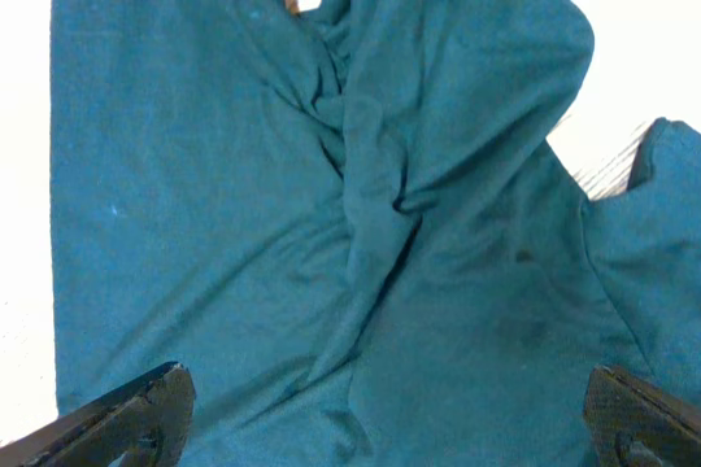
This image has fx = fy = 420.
The garment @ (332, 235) — how far ahead of the fingertips along the approach axis in cm? Approx. 18.3 centimeters.
How big is the sideways gap from the hand to the garment, and which way in cm? Left 3.8 centimeters.
